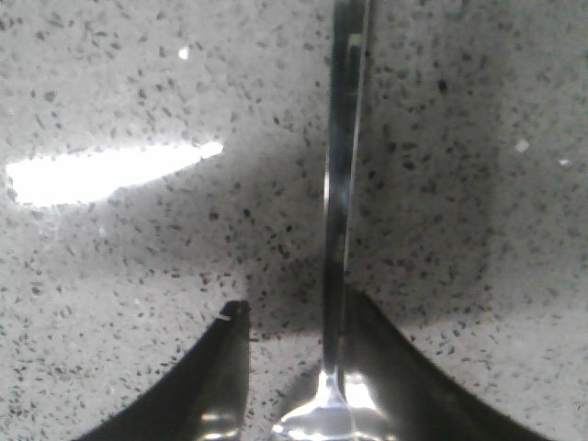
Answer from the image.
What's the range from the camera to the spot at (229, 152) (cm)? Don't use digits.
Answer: twelve centimetres
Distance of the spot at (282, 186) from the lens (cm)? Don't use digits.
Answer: twelve centimetres
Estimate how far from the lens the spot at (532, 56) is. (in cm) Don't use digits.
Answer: eleven centimetres
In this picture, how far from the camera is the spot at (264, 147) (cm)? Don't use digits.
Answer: twelve centimetres
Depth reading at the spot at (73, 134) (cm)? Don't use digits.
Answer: eleven centimetres
